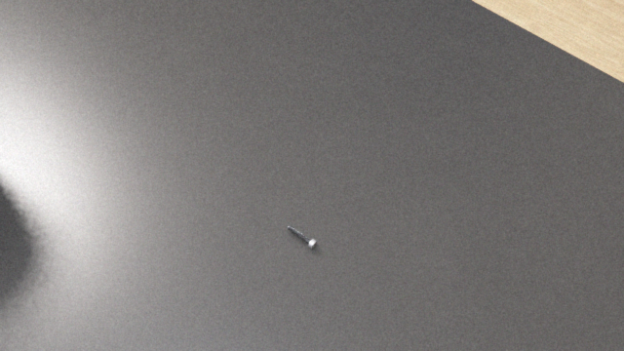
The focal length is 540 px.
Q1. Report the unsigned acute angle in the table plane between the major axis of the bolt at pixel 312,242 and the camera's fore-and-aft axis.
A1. Roughly 55°

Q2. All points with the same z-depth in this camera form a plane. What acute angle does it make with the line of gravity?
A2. Roughly 51°

